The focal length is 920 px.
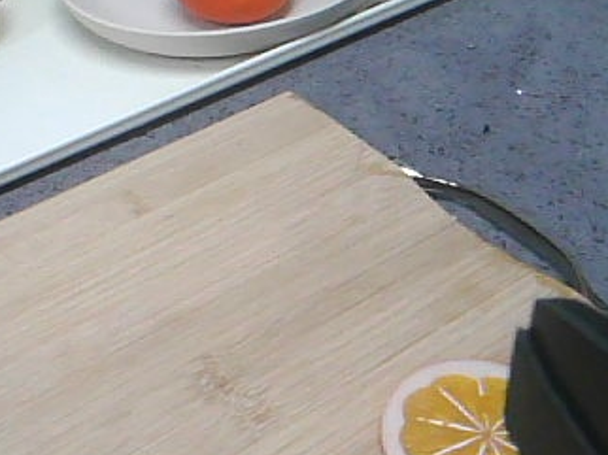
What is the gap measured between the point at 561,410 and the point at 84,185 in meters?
0.313

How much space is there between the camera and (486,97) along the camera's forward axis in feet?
1.436

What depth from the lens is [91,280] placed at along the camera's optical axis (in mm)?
344

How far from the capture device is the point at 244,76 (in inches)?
17.88

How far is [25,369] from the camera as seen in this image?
0.314 m

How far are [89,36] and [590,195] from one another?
27.5 centimetres

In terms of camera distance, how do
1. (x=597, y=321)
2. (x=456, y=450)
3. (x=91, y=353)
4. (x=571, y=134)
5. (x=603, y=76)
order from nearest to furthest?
(x=597, y=321) < (x=456, y=450) < (x=91, y=353) < (x=571, y=134) < (x=603, y=76)

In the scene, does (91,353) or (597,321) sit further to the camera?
(91,353)

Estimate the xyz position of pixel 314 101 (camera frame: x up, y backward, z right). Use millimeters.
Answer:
(61, -447, 5)

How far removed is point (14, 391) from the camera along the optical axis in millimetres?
307

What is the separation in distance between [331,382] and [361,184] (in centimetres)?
9.8

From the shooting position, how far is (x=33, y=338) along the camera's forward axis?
324 millimetres

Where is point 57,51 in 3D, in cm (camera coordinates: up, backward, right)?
(9.6, -49.0, -13.4)

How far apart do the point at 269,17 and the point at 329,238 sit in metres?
0.177

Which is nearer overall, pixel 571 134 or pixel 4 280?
pixel 4 280

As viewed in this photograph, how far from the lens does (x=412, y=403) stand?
0.297m

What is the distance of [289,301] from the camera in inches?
13.15

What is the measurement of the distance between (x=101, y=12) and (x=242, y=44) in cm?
11.1

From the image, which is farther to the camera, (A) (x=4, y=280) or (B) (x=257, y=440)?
(A) (x=4, y=280)

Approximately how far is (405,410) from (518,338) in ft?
0.643

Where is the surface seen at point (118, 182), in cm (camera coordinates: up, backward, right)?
(1.9, -38.6, -7.8)

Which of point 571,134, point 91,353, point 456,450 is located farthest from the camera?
point 571,134

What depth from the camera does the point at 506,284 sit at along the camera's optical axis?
0.336 meters
